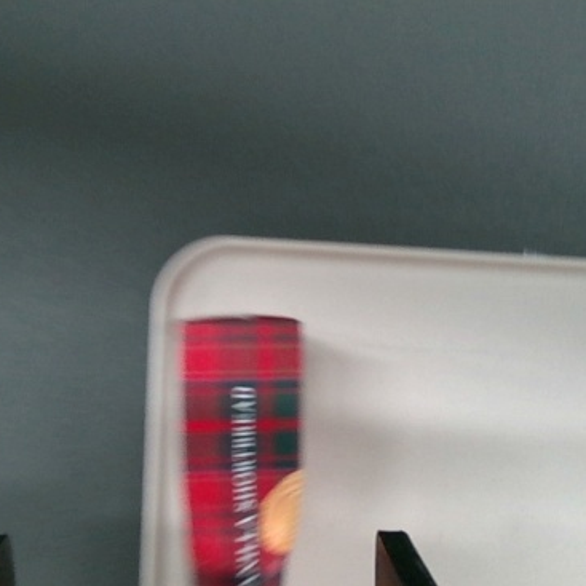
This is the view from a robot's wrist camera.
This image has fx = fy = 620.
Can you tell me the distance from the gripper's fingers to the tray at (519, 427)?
21.3 centimeters
